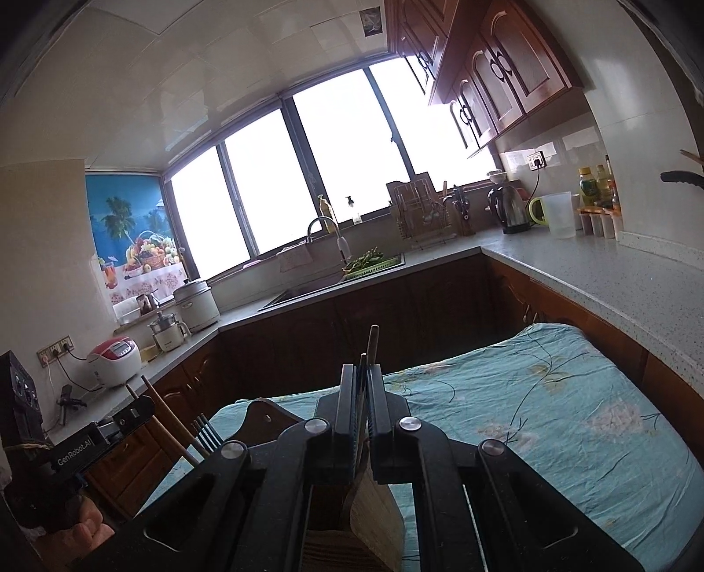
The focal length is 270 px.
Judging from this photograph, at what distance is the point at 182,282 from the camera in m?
2.000

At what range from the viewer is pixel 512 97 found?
2.159 feet

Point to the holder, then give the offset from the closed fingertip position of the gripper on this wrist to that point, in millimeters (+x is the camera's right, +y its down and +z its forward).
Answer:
(378, 505), offset (14, 111, 27)

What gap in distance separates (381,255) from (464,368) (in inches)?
40.64

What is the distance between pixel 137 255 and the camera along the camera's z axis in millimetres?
1541

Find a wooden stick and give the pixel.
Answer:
(374,346)

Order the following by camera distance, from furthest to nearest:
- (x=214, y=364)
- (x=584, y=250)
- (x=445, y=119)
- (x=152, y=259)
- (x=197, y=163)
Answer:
(x=197, y=163) → (x=152, y=259) → (x=445, y=119) → (x=214, y=364) → (x=584, y=250)

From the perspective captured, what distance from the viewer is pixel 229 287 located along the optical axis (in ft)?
6.512

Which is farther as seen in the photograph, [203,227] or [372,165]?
[203,227]

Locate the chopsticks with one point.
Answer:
(173, 416)

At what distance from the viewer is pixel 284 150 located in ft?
5.826

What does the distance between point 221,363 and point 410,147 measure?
1848 millimetres

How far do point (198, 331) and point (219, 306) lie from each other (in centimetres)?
59.2

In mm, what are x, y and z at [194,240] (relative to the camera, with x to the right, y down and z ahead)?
(-1461, -549, 2075)

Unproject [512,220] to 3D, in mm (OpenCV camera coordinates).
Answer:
(736, -385, 1089)

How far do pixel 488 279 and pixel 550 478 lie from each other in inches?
40.62

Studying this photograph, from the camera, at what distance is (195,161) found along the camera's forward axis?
1.854m

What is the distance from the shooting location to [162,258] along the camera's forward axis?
71.24 inches

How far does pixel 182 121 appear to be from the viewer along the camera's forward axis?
4.458ft

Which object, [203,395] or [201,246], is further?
[201,246]

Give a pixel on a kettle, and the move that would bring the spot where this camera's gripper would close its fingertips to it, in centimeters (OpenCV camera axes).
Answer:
(510, 211), offset (72.2, -46.4, 95.1)
